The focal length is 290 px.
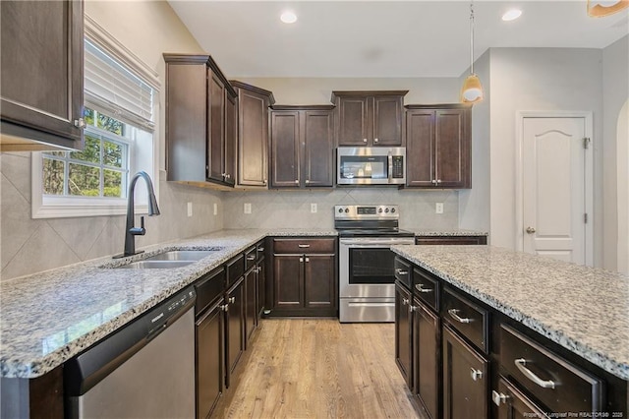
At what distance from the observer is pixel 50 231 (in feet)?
4.26

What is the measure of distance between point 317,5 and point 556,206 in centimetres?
311

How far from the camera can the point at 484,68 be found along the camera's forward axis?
10.6 feet

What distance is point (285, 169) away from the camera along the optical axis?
3.50 meters

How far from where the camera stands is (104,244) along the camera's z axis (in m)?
1.63

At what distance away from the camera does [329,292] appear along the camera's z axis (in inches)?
127

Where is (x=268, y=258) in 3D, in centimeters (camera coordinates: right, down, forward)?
(-50, 53, 323)

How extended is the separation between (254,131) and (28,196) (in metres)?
2.29

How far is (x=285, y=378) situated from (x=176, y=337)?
1.27 m

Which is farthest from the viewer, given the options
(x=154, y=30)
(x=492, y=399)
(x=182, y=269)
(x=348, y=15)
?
(x=348, y=15)

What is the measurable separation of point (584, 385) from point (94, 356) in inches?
45.1

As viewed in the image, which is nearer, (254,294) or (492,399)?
(492,399)

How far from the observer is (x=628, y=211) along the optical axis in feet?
9.66

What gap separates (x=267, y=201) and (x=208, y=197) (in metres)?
0.81

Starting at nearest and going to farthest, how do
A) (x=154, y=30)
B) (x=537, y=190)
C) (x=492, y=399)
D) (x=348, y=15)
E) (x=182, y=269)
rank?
(x=492, y=399)
(x=182, y=269)
(x=154, y=30)
(x=348, y=15)
(x=537, y=190)

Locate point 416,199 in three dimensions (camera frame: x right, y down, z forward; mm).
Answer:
(1327, -135, 3838)

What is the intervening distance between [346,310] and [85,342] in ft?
9.00

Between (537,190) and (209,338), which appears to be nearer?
(209,338)

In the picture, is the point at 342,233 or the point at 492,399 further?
the point at 342,233

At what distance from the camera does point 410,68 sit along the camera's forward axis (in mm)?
3609

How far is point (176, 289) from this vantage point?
1124mm

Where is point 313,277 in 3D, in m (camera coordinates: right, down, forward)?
(-0.02, 0.75, 3.24)

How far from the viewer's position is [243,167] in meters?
3.18
